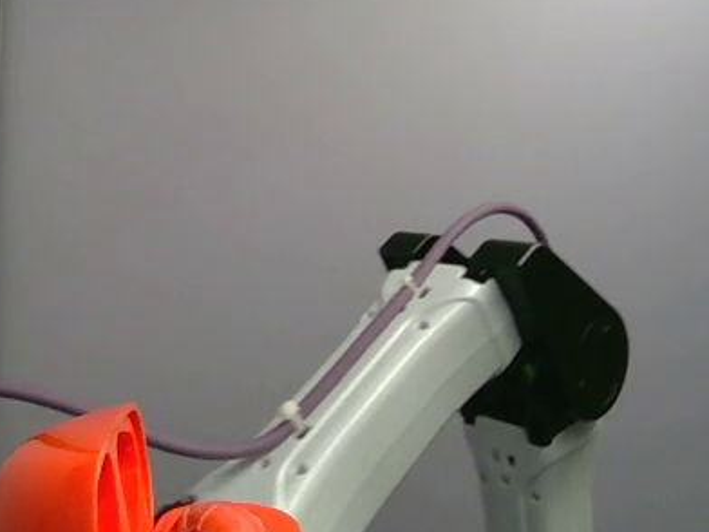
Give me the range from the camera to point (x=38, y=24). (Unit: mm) 984 mm
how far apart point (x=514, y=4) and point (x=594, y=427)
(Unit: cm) 52.7 cm
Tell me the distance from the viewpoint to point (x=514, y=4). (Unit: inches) 33.0 in
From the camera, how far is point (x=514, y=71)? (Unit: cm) 84.4 cm
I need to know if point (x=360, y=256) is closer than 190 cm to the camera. yes
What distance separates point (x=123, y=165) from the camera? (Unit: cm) 96.4 cm
